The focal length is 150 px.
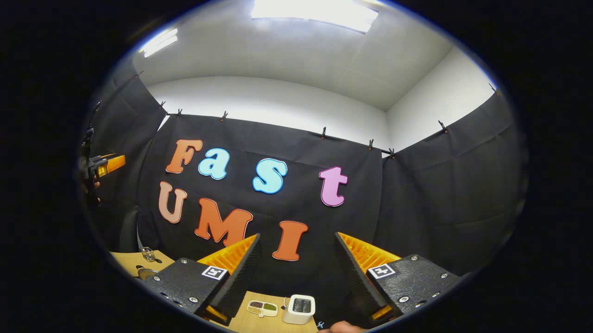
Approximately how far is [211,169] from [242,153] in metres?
0.192

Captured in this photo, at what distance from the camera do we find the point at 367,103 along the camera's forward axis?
1700mm

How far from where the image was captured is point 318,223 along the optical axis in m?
0.673

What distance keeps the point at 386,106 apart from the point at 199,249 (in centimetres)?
262.9

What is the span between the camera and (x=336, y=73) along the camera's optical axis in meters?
1.322

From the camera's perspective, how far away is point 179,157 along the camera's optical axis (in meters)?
0.707

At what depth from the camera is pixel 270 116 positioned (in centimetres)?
142.2

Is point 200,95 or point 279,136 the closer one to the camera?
point 279,136

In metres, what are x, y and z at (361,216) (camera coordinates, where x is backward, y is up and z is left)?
(-0.673, -0.197, -0.332)

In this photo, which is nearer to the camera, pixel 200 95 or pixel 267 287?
pixel 267 287

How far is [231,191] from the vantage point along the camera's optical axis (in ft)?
2.274

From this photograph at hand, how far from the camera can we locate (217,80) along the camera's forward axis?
139.2 cm

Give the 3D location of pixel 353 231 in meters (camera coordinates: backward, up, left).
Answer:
(-0.655, -0.271, -0.289)

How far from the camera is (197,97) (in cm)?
135.1

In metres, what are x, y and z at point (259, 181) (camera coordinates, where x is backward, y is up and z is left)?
(-0.705, 0.000, 0.160)

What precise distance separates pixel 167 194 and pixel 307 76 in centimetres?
194.8

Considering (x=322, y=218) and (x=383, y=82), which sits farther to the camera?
(x=383, y=82)

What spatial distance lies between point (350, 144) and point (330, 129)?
32.05 inches

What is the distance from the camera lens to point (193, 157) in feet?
2.367

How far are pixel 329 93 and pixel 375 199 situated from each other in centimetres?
159.3

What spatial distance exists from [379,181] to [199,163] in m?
0.969
